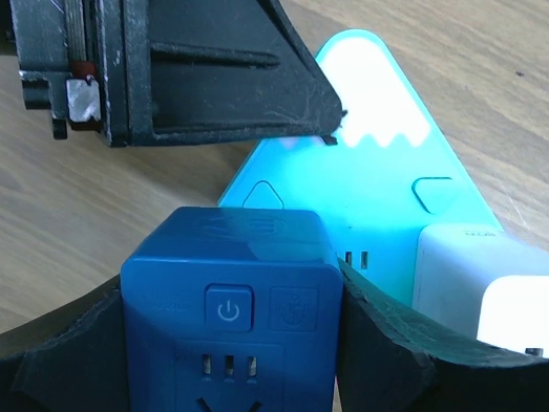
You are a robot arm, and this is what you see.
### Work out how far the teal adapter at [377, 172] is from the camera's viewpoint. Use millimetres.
162 millimetres

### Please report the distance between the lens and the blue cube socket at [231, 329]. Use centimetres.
10.7 centimetres

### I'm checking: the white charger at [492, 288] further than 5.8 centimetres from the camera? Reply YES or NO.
YES

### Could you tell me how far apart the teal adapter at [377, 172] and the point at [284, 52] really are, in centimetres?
6.0 centimetres

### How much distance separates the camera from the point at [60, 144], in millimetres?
198 millimetres

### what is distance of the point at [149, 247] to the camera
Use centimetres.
11.2 centimetres

